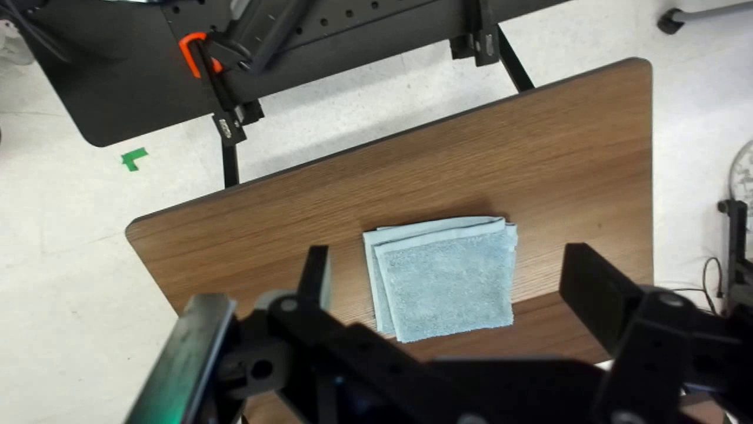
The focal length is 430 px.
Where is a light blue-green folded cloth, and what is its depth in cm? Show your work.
Pixel: (450, 283)
Edge pixels: (370, 288), (515, 268)
Size in the image = √((515 - 370)² + (288 - 268)²) = 146 px
Real size ≈ 18.8 cm
Distance = focal length · real size / size in the image = 430 · 18.8 / 146 = 55.4 cm
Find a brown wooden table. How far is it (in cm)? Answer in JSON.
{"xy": [558, 142], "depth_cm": 50.6}
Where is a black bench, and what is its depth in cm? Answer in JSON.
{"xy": [135, 76], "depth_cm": 43.7}
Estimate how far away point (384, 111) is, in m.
1.162
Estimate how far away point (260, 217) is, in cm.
52.2
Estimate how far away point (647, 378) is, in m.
0.079
